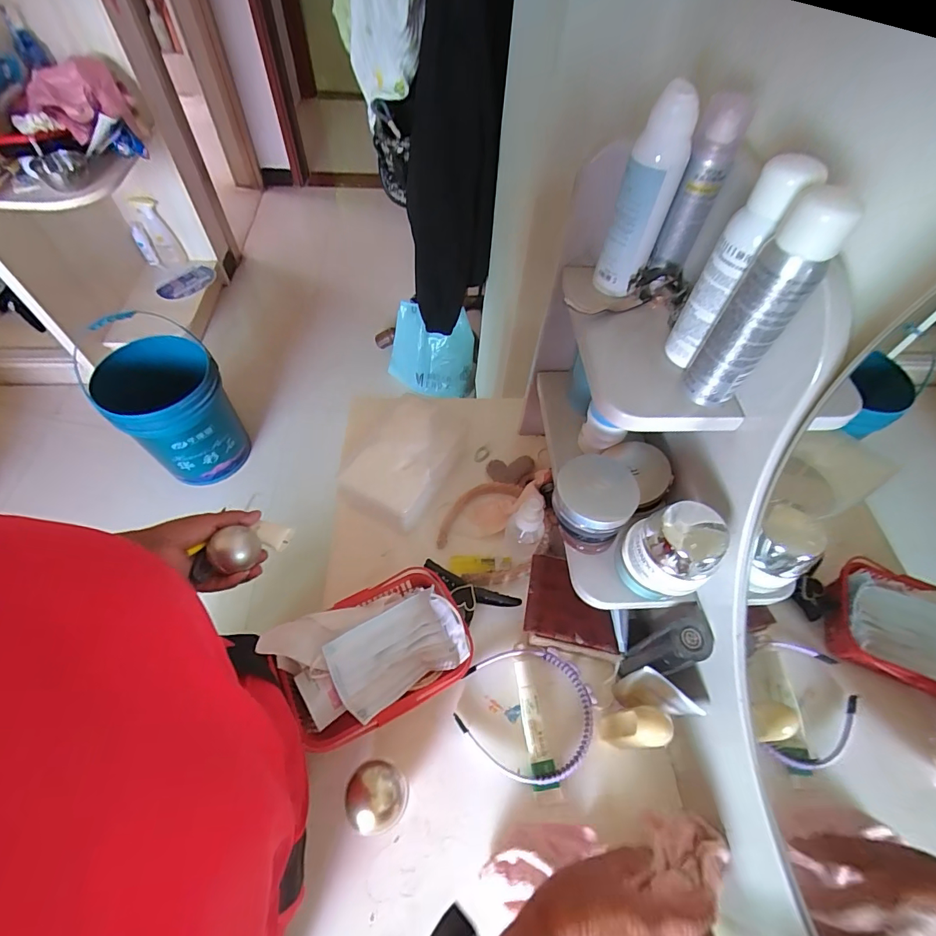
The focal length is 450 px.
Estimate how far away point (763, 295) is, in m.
0.285
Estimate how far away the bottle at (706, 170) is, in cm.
37.7
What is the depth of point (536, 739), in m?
0.479
